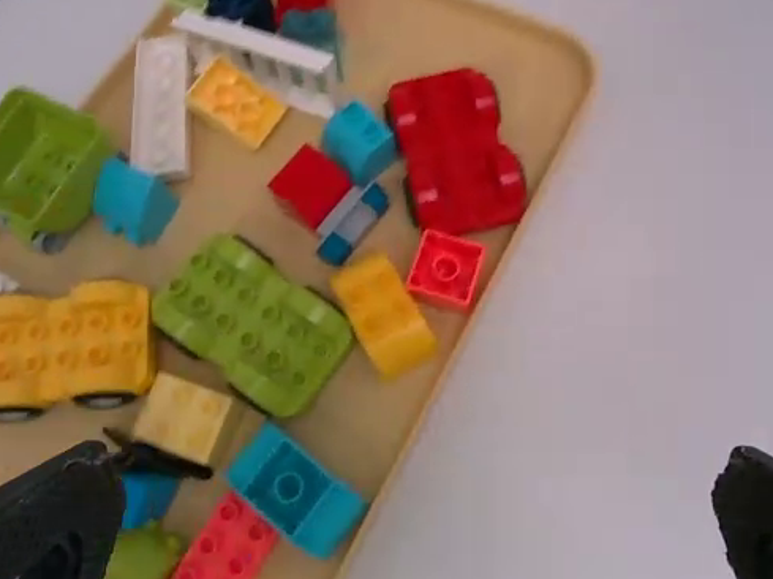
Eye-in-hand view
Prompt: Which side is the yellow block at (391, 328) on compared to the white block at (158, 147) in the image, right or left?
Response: Right.

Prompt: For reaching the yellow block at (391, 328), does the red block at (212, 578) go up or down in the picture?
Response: Up.

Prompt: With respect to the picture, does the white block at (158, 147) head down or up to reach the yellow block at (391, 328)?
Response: Down.

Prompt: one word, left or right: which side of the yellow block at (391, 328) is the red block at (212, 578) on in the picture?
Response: Left.

